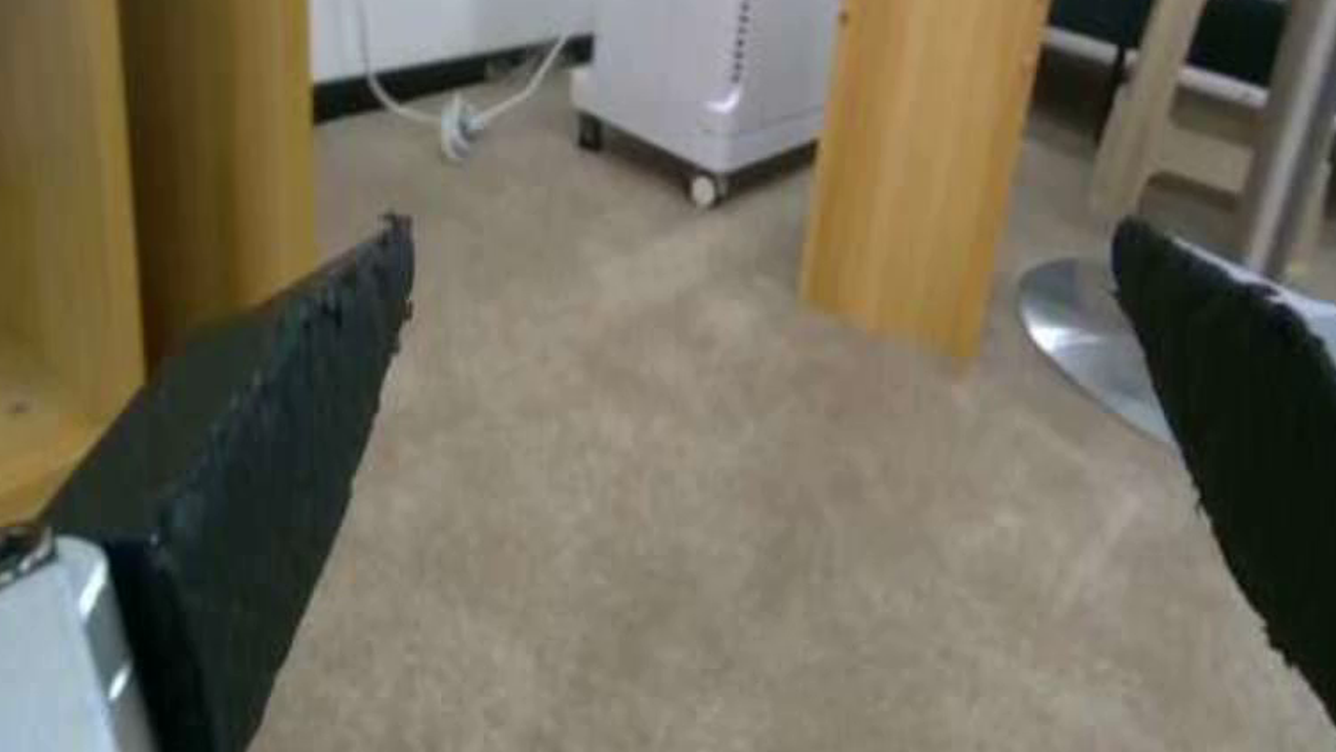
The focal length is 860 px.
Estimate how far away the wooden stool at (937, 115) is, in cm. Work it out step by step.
Physical span ≈ 22.6 cm
Endpoints: (829, 93), (1020, 132)
Span in the image = √((1020 - 829)² + (132 - 93)²) = 195 px
Depth = focal length · physical span / span in the image = 860 · 22.6 / 195 = 99.7 cm
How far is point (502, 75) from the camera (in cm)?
175.6
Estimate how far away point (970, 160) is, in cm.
101.1
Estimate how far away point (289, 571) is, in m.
0.091
